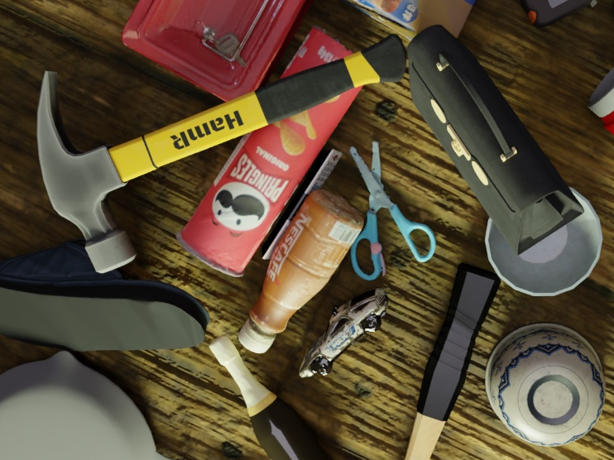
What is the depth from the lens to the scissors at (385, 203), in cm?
73.2
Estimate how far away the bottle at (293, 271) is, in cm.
72.0
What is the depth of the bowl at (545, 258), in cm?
71.3
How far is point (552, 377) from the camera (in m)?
0.686
